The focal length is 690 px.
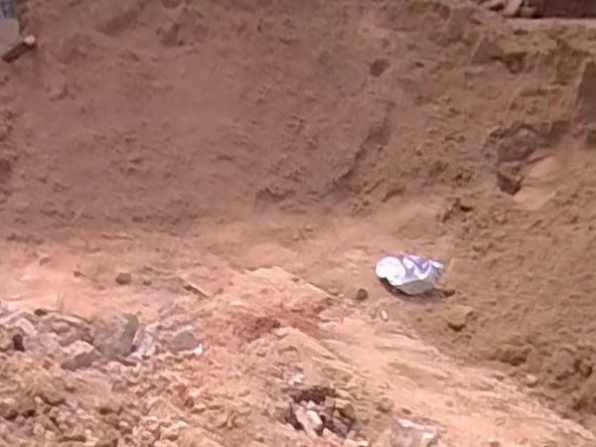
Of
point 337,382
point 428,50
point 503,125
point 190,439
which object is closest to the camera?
point 190,439

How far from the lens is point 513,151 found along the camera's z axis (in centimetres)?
224.6

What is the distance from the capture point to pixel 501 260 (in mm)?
1779

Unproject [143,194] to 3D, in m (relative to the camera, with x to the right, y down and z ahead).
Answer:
(-0.609, -0.116, 2.711)

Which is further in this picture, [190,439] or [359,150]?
[359,150]

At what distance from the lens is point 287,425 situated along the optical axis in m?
0.936

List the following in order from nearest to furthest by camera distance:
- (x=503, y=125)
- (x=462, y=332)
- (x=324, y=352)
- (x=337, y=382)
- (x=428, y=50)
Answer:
(x=337, y=382) < (x=324, y=352) < (x=462, y=332) < (x=503, y=125) < (x=428, y=50)

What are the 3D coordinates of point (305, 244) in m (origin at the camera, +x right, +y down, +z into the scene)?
(0.023, 0.067, 2.177)

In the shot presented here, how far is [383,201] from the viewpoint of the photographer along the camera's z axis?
231.6 centimetres

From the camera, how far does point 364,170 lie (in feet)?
7.874

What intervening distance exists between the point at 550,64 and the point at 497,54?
9.89 inches

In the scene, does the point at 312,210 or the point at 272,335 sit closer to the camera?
the point at 272,335

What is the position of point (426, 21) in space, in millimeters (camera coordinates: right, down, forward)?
(493, -774, 2642)

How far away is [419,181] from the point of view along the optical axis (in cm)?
227.3

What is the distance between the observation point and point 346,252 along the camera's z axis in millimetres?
2062

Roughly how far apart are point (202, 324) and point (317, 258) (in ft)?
2.308

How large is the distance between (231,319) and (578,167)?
1184 millimetres

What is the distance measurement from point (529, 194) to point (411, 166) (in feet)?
1.483

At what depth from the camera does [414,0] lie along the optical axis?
267.4cm

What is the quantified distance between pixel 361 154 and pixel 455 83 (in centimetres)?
47.5

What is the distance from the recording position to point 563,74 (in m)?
2.126

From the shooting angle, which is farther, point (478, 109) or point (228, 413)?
point (478, 109)

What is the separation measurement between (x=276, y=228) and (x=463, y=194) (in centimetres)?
61.6
